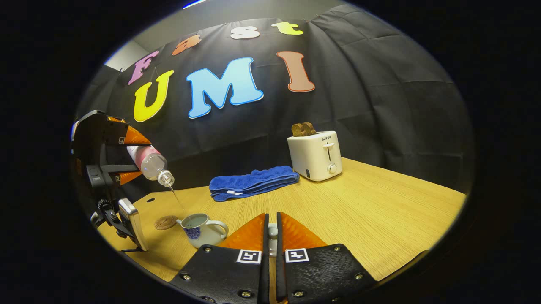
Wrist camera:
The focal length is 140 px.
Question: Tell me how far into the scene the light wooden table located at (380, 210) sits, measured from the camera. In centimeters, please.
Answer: 17.6 cm

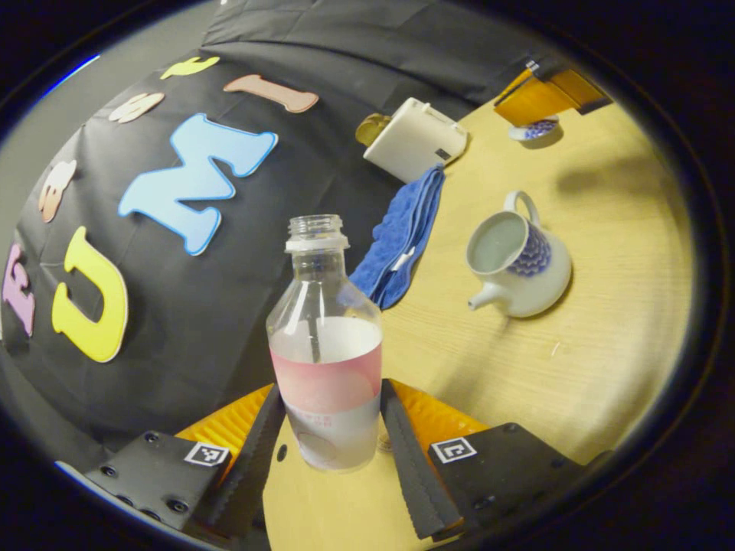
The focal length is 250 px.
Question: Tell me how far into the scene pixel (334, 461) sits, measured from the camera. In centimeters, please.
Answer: 11.0 cm

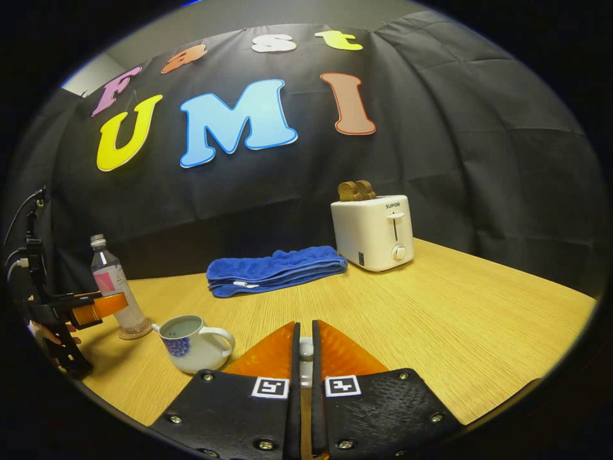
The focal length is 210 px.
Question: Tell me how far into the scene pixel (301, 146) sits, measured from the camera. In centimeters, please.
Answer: 58.8 cm

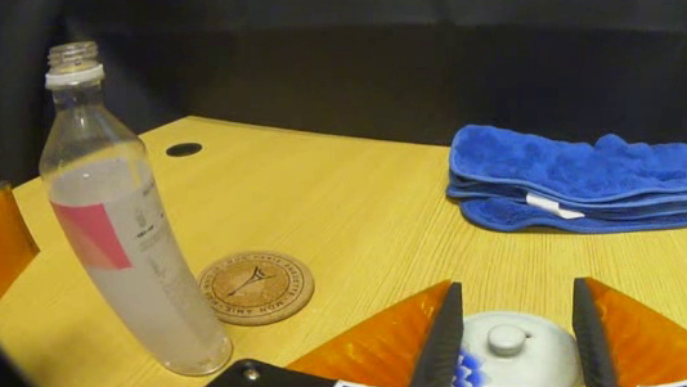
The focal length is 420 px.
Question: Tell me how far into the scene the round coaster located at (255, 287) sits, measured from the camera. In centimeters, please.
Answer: 29.9 cm

